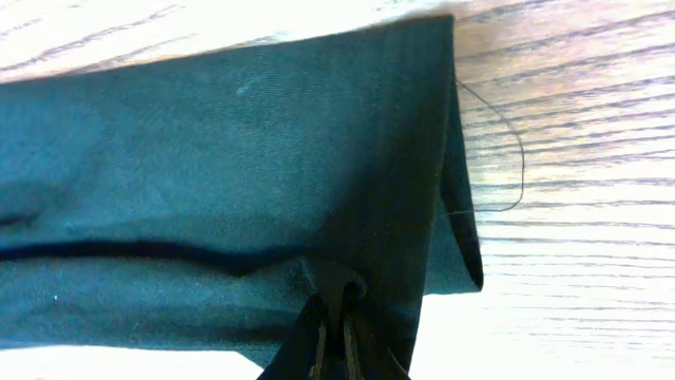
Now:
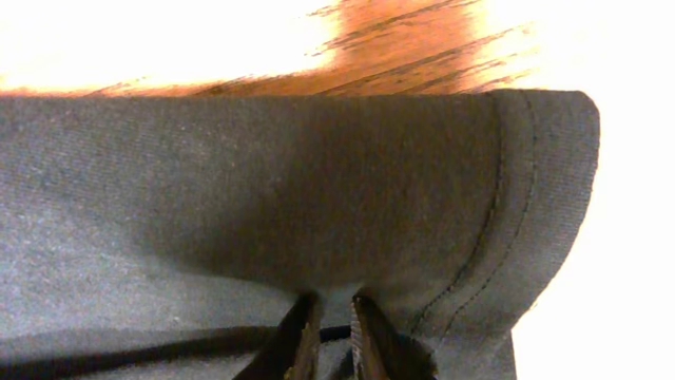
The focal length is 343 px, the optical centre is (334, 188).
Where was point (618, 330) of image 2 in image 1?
[494, 325]
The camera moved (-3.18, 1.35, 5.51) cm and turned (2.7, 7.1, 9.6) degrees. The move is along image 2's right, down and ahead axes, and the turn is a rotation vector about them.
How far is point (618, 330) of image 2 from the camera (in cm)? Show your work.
Match in image 1: (494, 325)
Lens distortion: small
With the camera's turn undone = (494, 325) rotated by (-2.7, -7.1, -9.6) degrees = (468, 312)
Shift in x = 468 - 618 = -150 px
Pixels from centre = 468 - 334 = 134 px
Depth = (focal length * move right - pixels from centre * move ahead) / shift = (343 * (-3.18) - 134 * 5.51) / (-150) = (-1090.74 - 738.34) / (-150) = -1829.08 / (-150) = 12.2 cm
